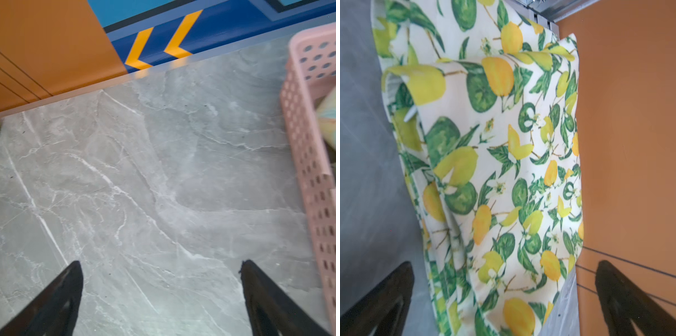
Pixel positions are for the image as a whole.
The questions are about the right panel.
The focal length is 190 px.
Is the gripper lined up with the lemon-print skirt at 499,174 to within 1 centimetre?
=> no
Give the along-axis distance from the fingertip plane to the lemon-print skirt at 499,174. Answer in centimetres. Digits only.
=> 5.0
